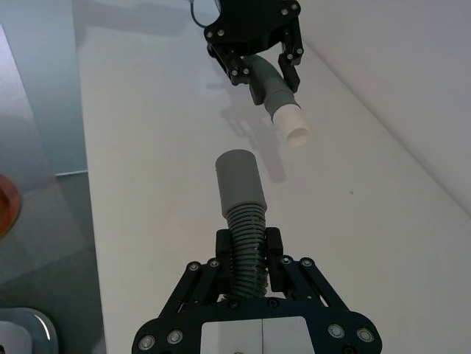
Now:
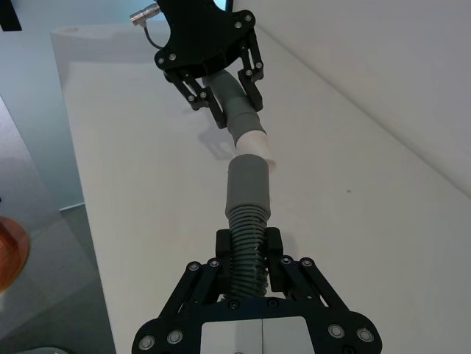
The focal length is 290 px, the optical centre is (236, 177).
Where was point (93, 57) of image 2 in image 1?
[114, 21]
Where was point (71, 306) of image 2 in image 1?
[55, 271]
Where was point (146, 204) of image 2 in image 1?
[152, 175]
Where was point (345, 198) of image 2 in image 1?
[349, 199]
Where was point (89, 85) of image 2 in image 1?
[106, 50]
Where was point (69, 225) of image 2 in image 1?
[63, 191]
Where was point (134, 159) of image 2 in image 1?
[144, 129]
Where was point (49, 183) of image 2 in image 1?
[49, 146]
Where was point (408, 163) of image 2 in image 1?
[415, 173]
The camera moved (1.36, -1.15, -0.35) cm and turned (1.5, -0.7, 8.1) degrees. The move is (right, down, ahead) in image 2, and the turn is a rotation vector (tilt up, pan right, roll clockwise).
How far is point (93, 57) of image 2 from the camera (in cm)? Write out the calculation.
Same point in image 1: (114, 21)
Lens distortion: small
Without the rotation = (114, 21) rotated by (-1.5, 0.7, -8.1) degrees = (100, 49)
Shift in y = 49 - 57 = -8 px, too small to triangulate
Depth by eye ≈ 53.6 cm
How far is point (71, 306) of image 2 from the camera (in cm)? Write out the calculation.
Same point in image 1: (55, 271)
Lens distortion: small
Without the rotation = (55, 271) rotated by (-1.5, 0.7, -8.1) degrees = (74, 303)
Shift in x = 74 - 71 = 3 px, too small to triangulate
Depth by eye ≈ 99.2 cm
